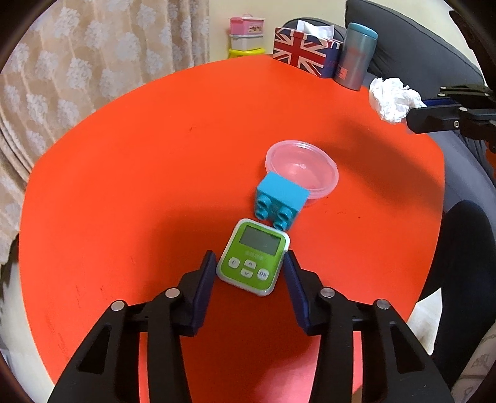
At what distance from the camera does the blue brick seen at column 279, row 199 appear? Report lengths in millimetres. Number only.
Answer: 119
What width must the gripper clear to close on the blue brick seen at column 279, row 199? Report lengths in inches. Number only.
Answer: 1.2
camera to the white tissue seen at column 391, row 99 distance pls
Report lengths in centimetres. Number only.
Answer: 8.4
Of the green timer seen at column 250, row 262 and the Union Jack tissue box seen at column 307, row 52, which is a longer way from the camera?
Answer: Union Jack tissue box
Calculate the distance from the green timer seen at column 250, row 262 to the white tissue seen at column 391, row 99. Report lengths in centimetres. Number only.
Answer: 14.7
